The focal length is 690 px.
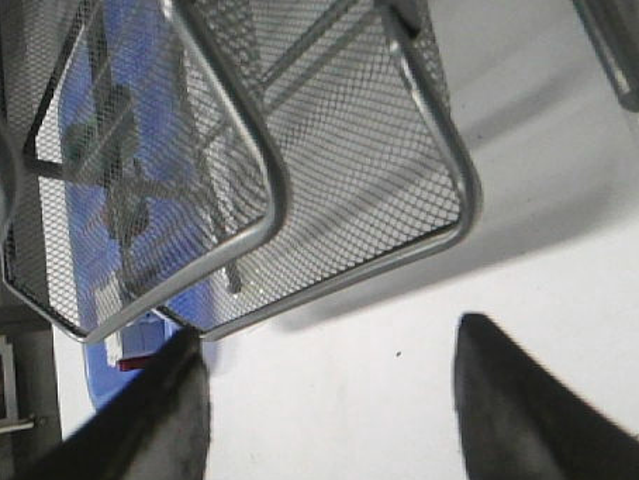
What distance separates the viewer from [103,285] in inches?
12.19

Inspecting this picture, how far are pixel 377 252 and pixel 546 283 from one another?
5.6 cm

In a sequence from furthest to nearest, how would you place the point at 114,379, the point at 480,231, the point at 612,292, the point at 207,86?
the point at 114,379
the point at 480,231
the point at 612,292
the point at 207,86

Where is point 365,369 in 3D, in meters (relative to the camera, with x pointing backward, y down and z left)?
(-0.321, 0.059, -0.021)

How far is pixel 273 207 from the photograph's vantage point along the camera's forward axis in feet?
0.512

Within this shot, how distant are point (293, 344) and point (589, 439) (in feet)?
1.015

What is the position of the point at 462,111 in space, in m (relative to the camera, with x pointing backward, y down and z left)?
(-0.257, -0.048, -0.054)

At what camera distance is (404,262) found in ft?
0.721

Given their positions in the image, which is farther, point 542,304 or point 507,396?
point 542,304

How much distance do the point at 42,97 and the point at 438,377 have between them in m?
0.257

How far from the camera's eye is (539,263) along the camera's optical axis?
23.2 cm

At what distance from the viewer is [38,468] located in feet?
0.255

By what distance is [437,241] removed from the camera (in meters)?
0.204

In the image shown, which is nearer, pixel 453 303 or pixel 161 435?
pixel 161 435

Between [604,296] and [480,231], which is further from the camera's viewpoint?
[480,231]

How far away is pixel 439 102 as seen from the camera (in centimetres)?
17.5

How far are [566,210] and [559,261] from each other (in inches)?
0.66

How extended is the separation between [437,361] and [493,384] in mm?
187

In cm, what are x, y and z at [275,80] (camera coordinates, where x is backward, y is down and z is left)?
(-36.5, -8.5, 2.4)

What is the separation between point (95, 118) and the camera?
329mm

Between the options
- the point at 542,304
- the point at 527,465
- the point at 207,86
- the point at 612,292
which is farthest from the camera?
the point at 542,304

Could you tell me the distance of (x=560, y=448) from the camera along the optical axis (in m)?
0.076

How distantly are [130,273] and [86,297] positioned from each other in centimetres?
6.6
